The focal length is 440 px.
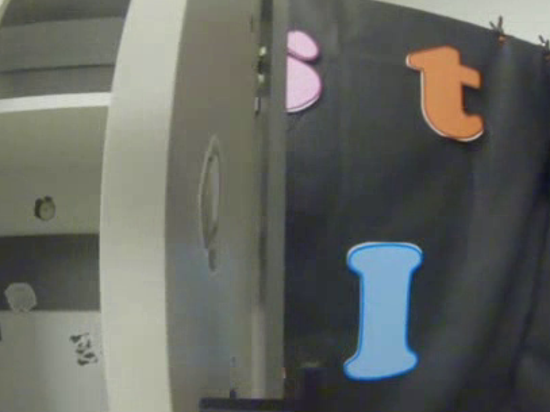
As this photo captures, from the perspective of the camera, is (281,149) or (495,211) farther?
(495,211)

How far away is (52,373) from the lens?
0.46 meters

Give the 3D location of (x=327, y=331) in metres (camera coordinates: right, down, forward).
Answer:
(0.102, 0.273, 0.795)

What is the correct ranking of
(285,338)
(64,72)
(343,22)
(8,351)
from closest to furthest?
(8,351), (64,72), (285,338), (343,22)

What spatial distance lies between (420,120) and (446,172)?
0.459 feet

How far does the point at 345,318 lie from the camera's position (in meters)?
0.81

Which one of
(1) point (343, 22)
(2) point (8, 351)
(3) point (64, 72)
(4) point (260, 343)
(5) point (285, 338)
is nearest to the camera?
(4) point (260, 343)

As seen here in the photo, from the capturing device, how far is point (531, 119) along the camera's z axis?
928 millimetres

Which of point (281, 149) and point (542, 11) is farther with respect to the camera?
point (542, 11)

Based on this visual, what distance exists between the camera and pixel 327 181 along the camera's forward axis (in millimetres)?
840

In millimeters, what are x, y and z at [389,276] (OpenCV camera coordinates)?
(231, 155, 835)

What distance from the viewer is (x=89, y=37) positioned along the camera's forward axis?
1.632 feet

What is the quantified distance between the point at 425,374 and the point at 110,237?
2.969 feet

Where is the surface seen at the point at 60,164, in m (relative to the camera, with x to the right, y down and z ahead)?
(-0.277, -0.075, 0.517)

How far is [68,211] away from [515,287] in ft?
3.01

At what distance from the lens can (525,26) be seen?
106.0cm

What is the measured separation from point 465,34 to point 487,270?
0.69 meters

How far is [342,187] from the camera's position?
844mm

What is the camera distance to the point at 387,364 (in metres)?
0.81

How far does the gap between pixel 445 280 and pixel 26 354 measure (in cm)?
80.2

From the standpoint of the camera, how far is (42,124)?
1.238 feet

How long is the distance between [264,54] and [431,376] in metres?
0.81

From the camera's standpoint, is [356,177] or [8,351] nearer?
[8,351]
